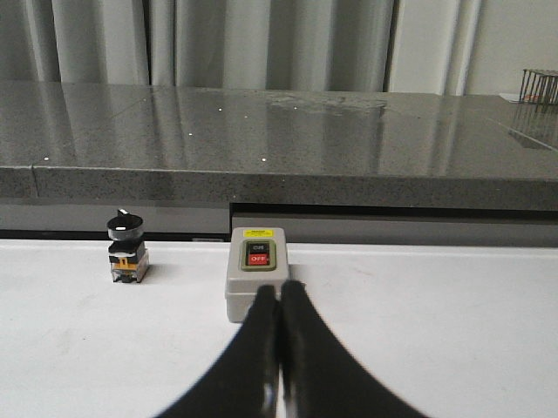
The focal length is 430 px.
**Depth of the grey switch box at 255,270 from the viewer?**
39.5 cm

**Camera-to-point at 500,264 range?**
51.2 cm

**For the point at 495,392 and the point at 544,174, which is farther from the camera?**
the point at 544,174

**Length of the straight line joining the point at 495,392 and the point at 210,64?**
97.7 cm

**Give me the depth of the point at 210,64.**
110.7 cm

**What is the true 3D distance from the point at 459,349 to the grey switch box at 255,270?**
19.2 cm

